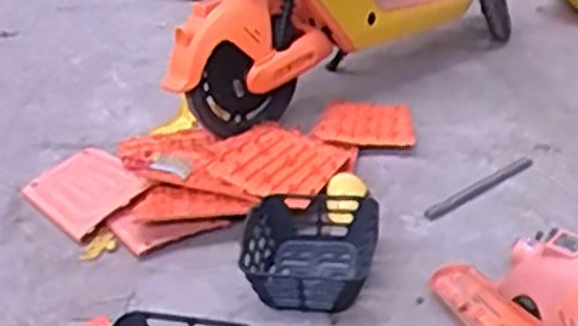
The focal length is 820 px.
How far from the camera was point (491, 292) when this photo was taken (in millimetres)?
1757

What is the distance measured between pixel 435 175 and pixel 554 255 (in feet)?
2.590

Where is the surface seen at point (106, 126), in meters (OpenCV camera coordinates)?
(-0.636, -0.127, 2.830)

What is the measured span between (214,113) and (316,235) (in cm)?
69.0

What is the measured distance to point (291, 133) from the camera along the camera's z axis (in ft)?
8.159

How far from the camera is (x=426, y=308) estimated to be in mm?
1796

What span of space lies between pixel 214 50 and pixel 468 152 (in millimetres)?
826

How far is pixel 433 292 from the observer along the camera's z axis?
1.833 meters

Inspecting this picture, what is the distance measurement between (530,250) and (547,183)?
656 millimetres

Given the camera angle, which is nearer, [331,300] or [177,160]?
[331,300]

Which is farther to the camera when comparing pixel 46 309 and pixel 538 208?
pixel 538 208

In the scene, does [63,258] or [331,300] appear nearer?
[331,300]

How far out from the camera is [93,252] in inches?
78.73

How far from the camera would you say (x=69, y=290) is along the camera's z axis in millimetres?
1871

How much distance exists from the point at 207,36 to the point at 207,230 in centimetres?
65.1

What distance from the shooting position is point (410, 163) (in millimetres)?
2419

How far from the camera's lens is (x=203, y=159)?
2236mm

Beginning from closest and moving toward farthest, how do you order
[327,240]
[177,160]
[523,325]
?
[523,325]
[327,240]
[177,160]

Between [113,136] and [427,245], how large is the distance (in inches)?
50.57

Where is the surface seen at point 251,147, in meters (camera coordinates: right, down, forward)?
(-0.105, -0.042, 2.296)

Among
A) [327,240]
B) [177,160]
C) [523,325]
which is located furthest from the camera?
[177,160]

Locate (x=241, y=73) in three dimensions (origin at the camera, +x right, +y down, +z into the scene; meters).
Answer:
(-0.145, -0.275, 2.516)

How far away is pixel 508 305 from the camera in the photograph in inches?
67.80
